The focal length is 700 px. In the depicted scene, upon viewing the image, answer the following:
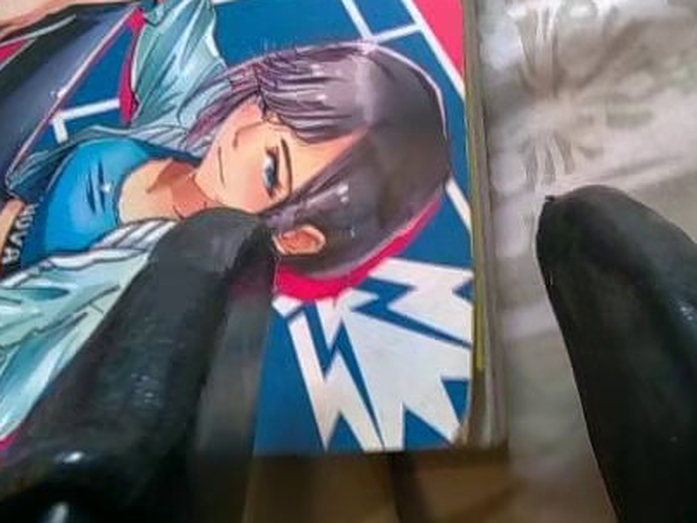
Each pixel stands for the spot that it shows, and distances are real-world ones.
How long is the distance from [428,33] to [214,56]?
0.150ft

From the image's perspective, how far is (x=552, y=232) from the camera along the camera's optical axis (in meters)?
0.105

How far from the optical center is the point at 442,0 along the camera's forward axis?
0.423 feet

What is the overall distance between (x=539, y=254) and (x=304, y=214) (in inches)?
1.67

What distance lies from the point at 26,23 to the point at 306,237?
0.098 metres

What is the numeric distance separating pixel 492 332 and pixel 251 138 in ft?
0.197

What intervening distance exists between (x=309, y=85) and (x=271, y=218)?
0.028 meters

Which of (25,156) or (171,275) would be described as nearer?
(171,275)

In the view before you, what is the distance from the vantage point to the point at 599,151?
0.389 feet

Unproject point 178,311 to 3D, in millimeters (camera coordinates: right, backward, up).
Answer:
(-16, -67, -5)

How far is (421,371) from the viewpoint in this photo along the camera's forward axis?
0.106 metres

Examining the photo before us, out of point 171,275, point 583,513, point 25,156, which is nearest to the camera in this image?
point 171,275

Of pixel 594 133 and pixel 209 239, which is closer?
pixel 209 239

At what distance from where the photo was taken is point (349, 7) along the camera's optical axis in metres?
0.136

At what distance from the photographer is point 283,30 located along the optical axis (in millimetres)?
140

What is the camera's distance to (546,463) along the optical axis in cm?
10.9

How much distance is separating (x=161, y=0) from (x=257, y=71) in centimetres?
3.4

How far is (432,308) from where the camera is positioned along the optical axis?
0.109m

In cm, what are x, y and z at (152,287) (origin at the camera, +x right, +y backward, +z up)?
(-2.0, -7.1, -0.3)

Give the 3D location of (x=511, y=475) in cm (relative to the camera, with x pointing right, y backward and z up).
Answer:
(2.7, -11.0, -3.5)

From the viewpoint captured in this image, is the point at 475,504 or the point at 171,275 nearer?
the point at 171,275

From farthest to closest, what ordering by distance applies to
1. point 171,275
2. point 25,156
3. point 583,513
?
1. point 25,156
2. point 583,513
3. point 171,275

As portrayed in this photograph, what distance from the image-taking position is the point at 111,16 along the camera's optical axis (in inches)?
6.33
